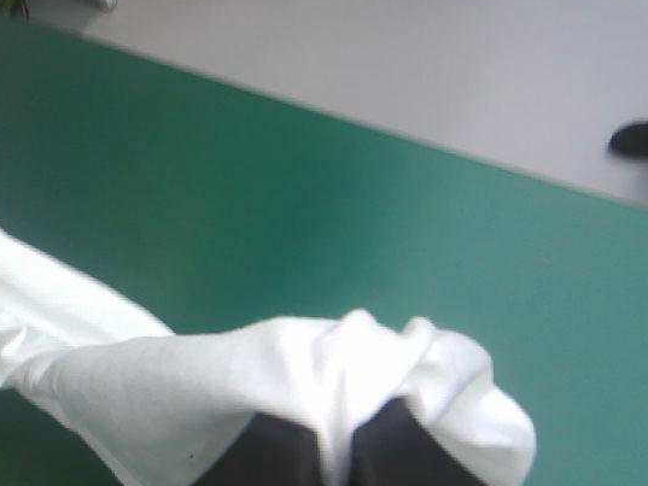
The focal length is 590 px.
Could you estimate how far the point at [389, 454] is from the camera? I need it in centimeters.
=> From the viewpoint of this photo, the point at [389, 454] is 8.0 centimeters away.
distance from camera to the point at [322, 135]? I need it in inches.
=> Relative to the camera, the point at [322, 135] sits at a depth of 29.8 inches.
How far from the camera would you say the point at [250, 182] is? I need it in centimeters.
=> The point at [250, 182] lies at roughly 71.3 centimeters from the camera.
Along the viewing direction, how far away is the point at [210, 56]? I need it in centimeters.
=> The point at [210, 56] sits 202.3 centimeters from the camera.
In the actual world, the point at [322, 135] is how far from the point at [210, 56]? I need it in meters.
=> The actual distance between the point at [322, 135] and the point at [210, 56] is close to 1.414 meters.
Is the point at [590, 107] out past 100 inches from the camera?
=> no
